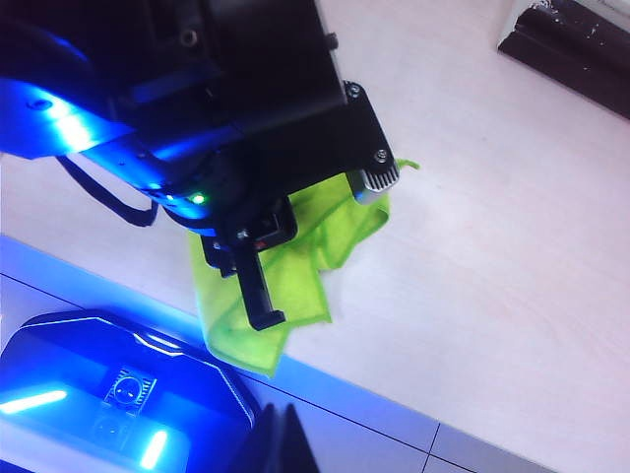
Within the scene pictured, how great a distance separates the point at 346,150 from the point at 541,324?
250 mm

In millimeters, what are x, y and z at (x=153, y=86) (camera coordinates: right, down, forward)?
(-52, -46, 140)

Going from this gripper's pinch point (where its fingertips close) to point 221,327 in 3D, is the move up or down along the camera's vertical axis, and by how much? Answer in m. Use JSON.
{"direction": "down", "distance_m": 0.028}

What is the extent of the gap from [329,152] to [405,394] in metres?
0.215

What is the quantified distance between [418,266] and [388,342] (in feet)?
0.221

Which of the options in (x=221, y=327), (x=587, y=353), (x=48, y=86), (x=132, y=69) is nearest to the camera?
(x=48, y=86)

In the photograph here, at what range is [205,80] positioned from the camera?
14.6cm

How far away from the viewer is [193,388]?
92.2 centimetres

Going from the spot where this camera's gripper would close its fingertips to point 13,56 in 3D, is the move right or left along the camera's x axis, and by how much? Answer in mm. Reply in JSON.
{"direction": "left", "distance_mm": 65}

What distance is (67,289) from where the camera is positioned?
3.284 ft

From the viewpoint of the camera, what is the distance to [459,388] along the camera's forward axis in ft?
1.199

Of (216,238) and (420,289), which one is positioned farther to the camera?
(420,289)

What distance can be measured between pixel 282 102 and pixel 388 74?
0.868ft

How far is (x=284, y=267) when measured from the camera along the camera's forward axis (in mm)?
345

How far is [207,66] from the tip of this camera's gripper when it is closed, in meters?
0.102

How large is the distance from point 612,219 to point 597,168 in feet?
0.158

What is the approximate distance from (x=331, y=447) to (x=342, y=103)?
1.040m

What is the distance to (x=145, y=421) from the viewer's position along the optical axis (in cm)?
84.9

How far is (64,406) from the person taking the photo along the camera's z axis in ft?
2.684

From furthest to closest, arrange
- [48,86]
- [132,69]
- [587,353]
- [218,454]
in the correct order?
[218,454], [587,353], [132,69], [48,86]

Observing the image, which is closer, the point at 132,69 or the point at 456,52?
the point at 132,69

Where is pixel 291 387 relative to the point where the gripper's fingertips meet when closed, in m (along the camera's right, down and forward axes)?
(-0.059, 0.321, 0.955)

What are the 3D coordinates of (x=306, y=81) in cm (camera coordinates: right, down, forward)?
(-0.5, -5.2, 15.2)

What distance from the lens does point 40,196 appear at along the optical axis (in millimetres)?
338

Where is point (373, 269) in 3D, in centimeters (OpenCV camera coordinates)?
(4.4, 2.8, 36.8)

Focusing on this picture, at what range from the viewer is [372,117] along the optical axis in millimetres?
259

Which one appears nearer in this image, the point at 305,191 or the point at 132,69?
the point at 132,69
